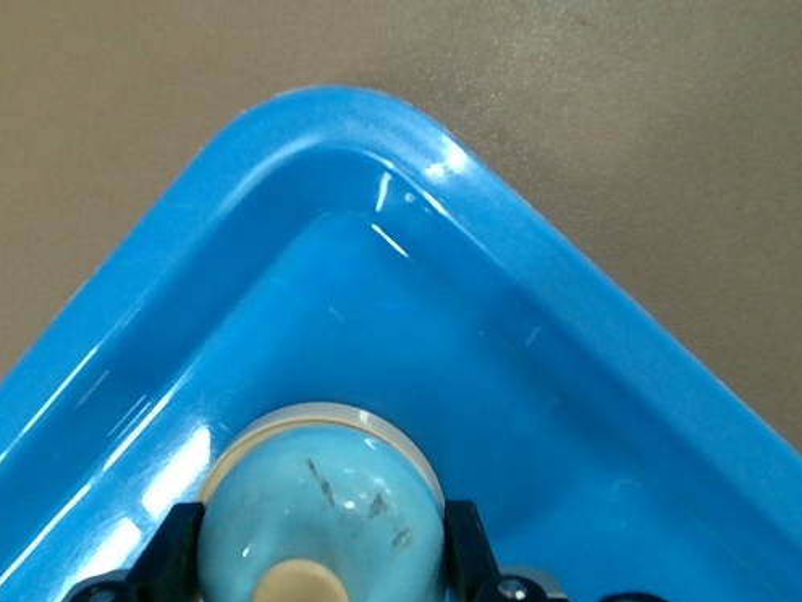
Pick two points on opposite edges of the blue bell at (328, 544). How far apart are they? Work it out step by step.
Physical span: about 5.3 cm
Opposite edges: (199, 544), (443, 544)
Apparent span = 443 - 199 = 244 px
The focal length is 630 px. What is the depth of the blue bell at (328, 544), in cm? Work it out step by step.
Distance = focal length * physical span / apparent span = 630 * 5.3 / 244 = 13.7 cm
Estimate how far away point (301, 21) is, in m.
0.167
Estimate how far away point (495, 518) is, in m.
0.167
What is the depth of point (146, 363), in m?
0.153
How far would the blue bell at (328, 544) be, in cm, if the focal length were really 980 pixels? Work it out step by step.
Distance = focal length * physical span / apparent span = 980 * 5.3 / 244 = 21.3 cm
